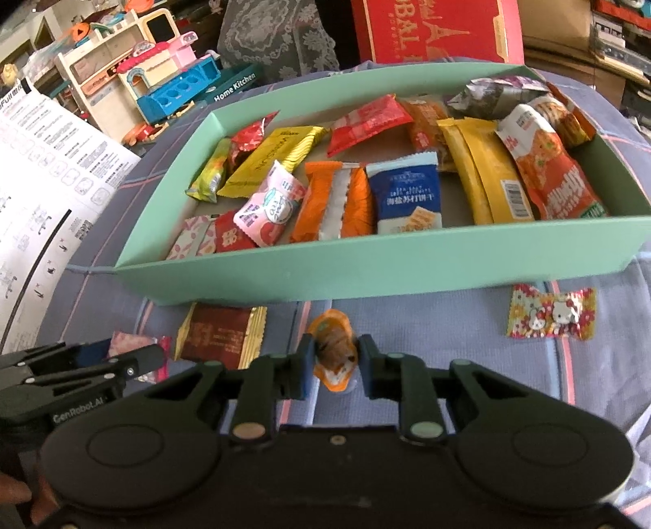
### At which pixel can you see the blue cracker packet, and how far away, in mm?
(x=407, y=195), 196 millimeters

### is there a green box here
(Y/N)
Y

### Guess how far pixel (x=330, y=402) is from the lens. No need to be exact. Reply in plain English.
It's 159 millimeters away.

